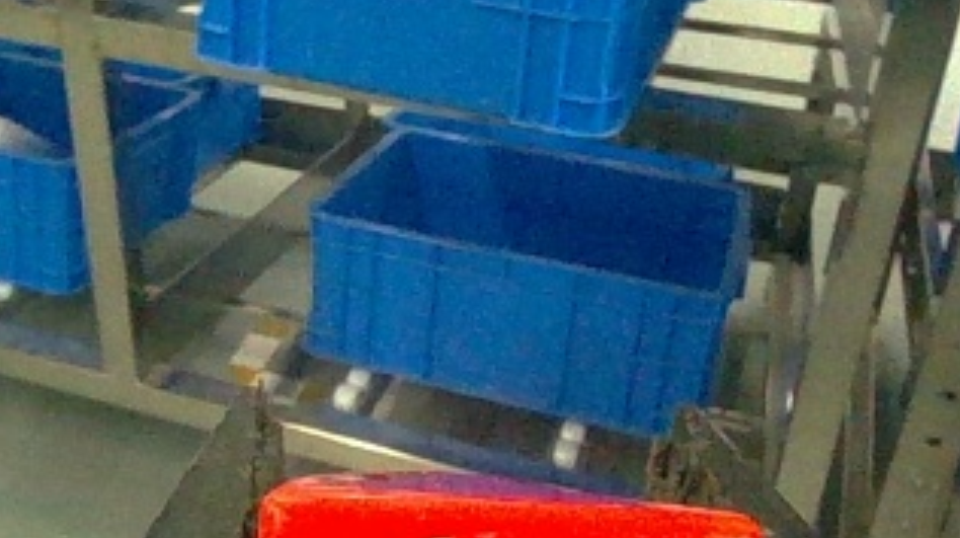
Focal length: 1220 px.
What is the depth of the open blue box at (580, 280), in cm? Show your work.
Actual size ≈ 40.6 cm
Endpoints: (314, 224), (727, 311)
Size in pixels = √((727 - 314)² + (311 - 224)²) = 422 px
Depth = focal length × actual size / size in pixels = 1220 × 40.6 / 422 = 117.4 cm
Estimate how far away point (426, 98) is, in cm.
85.1
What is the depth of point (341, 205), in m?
1.313
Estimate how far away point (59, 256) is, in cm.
136.4
